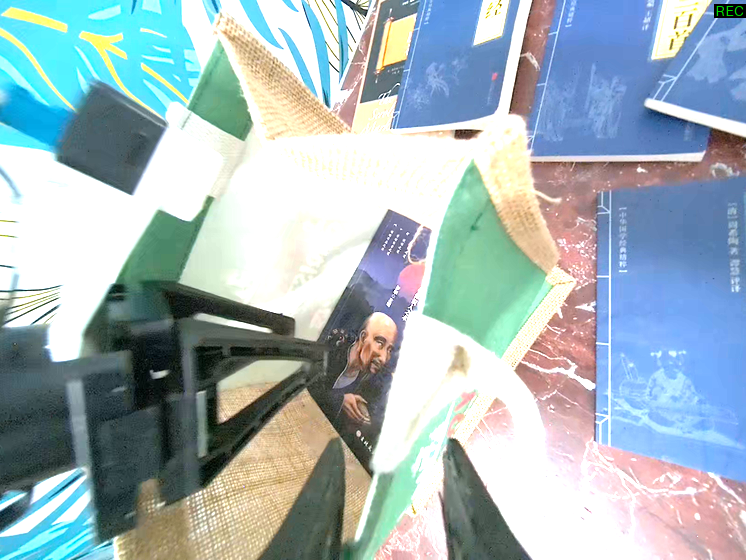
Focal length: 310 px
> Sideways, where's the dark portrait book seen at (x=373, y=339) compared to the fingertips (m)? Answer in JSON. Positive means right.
{"right_m": -0.020}
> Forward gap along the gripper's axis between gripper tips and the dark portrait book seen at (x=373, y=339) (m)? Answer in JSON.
{"value_m": 0.190}
